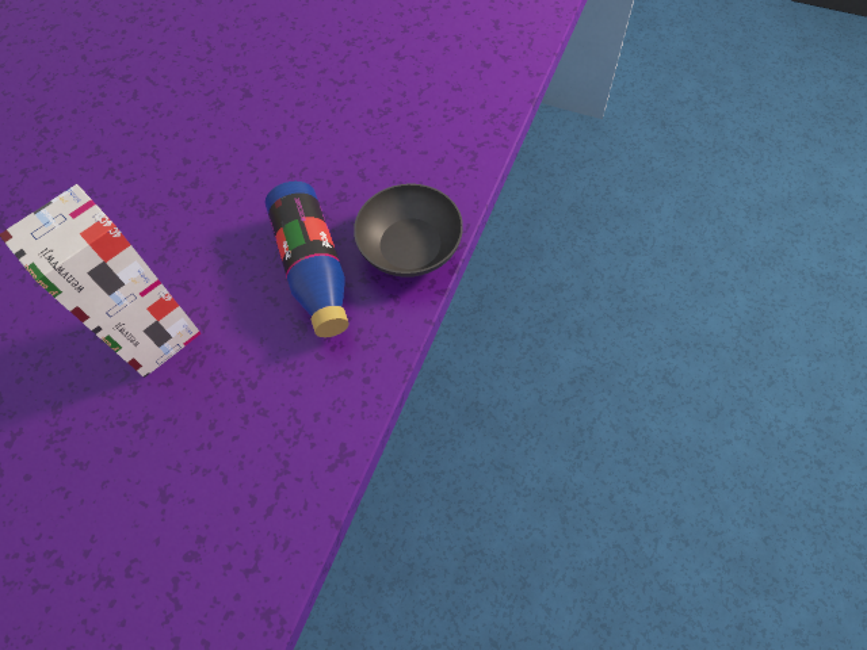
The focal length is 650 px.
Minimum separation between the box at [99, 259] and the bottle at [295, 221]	89 mm
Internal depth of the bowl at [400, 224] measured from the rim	27 mm
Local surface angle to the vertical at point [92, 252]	1°
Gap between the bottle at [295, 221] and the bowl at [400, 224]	20 mm
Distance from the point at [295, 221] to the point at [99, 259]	177 mm
